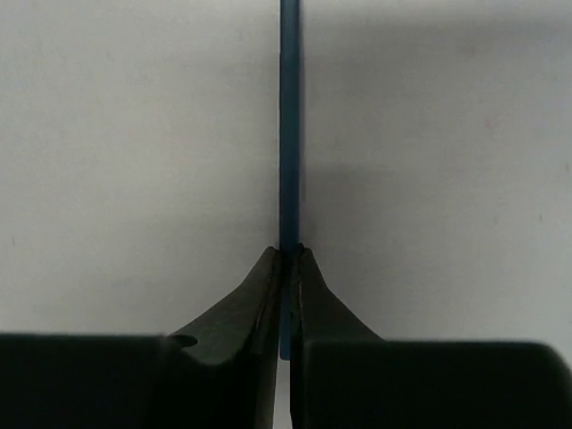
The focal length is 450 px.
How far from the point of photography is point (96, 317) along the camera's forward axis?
0.17 metres

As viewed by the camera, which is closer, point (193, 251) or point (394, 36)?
point (394, 36)

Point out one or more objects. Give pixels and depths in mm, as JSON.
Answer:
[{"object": "blue chopstick", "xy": [289, 87], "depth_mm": 130}]

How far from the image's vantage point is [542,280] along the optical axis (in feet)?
0.48

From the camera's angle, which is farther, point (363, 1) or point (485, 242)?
point (485, 242)

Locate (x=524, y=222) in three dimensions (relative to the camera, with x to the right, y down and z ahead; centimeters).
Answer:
(7.6, 0.3, 14.0)

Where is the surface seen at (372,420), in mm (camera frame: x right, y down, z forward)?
(6, 14, 30)

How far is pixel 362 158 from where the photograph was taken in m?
0.14

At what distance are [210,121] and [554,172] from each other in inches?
4.14

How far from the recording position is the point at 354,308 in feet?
0.52

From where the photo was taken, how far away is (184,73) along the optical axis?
0.13m

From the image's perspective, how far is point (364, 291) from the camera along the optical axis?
15.6 centimetres

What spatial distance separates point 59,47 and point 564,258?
0.17 meters

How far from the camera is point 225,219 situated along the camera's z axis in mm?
150

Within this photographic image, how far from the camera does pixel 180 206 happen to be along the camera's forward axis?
0.15 meters

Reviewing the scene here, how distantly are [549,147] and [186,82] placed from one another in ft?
0.36

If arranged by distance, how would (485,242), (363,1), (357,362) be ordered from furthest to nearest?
(485,242)
(363,1)
(357,362)

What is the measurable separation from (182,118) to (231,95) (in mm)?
17
